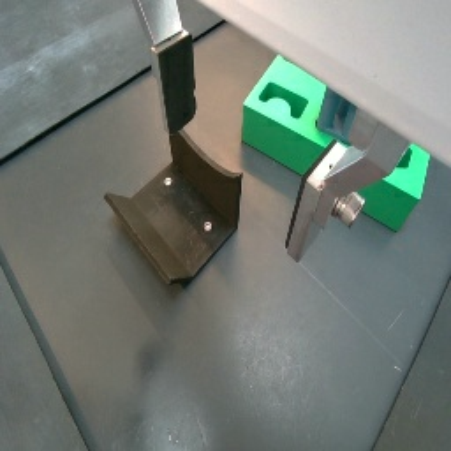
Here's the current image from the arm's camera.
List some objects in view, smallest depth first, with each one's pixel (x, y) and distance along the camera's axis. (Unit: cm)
1. black plastic bracket: [189, 210], 34.7 cm
2. green block: [280, 113], 36.5 cm

